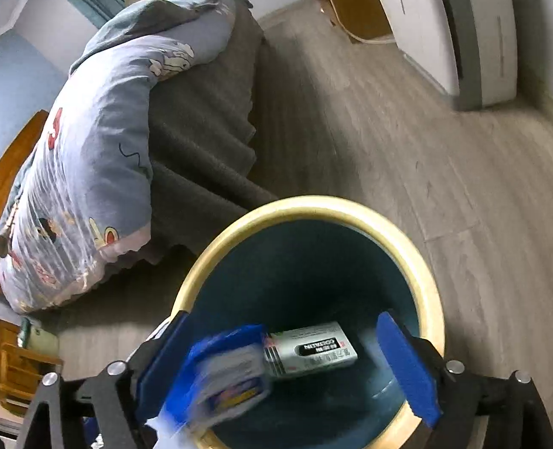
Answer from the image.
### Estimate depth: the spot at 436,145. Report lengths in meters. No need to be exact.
About 0.50 m from the camera.

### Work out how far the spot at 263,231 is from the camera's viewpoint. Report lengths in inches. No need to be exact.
Looks like 11 in.

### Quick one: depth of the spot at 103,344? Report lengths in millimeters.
783 mm.

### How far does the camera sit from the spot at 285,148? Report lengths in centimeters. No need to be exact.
75 cm or so.

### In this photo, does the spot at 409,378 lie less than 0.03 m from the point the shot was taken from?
nope

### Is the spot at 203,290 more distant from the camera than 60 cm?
nope

